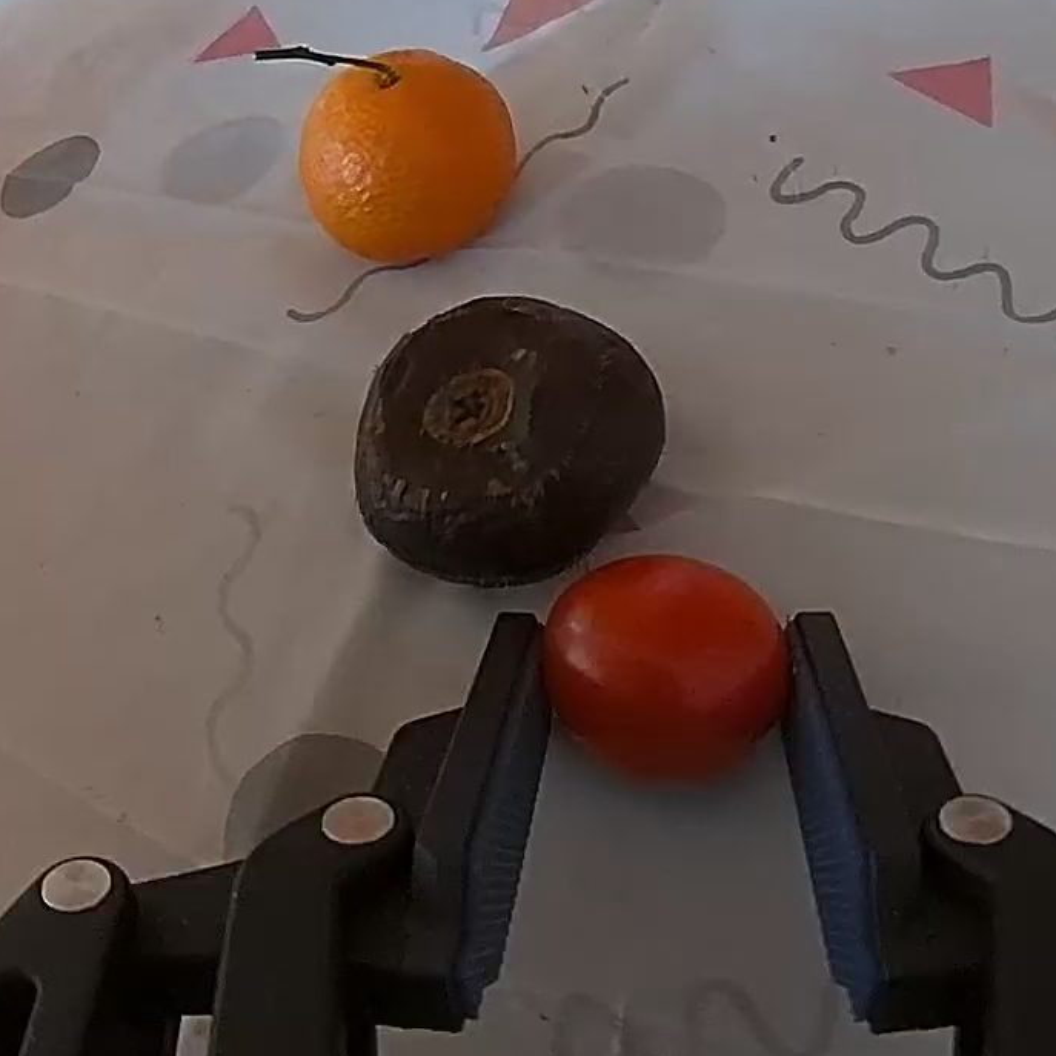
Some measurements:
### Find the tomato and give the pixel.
column 666, row 666

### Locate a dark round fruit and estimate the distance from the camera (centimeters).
column 508, row 463, 12 cm

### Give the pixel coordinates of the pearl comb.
not visible

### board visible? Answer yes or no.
no

